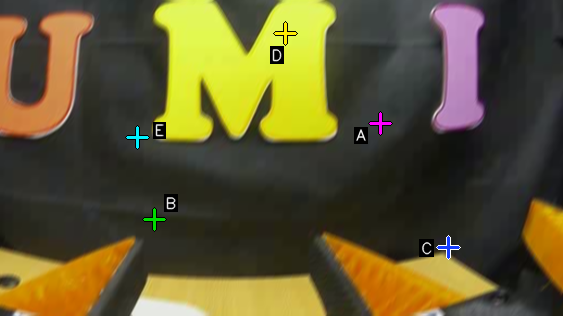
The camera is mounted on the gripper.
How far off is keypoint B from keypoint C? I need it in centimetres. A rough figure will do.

66 centimeters.

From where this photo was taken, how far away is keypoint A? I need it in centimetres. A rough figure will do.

65 centimeters.

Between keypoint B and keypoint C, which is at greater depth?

Keypoint C.

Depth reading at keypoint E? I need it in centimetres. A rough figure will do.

59 centimeters.

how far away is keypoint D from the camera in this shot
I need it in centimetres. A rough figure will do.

59 centimeters.

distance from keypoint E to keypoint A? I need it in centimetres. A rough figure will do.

46 centimeters.

